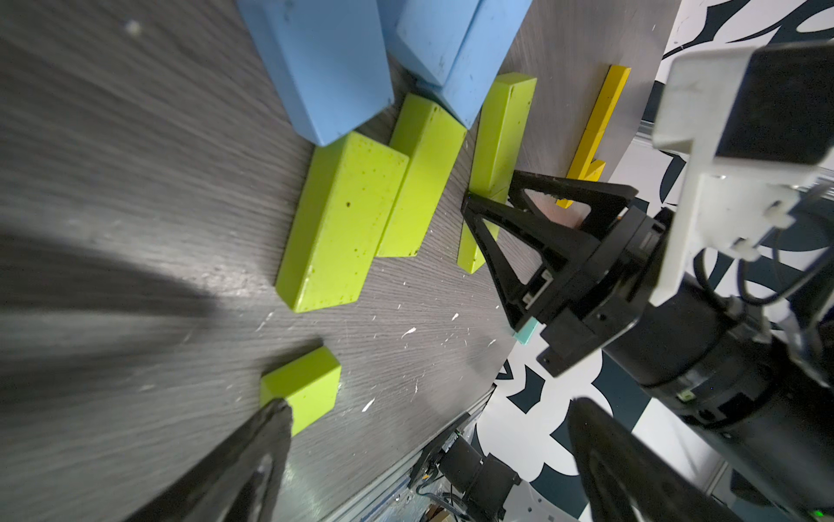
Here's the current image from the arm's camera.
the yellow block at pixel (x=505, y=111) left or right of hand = Right
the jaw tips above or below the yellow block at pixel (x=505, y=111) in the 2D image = Below
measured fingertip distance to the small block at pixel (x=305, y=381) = 58 mm
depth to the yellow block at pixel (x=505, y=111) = 149 mm
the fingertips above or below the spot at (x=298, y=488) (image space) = Above
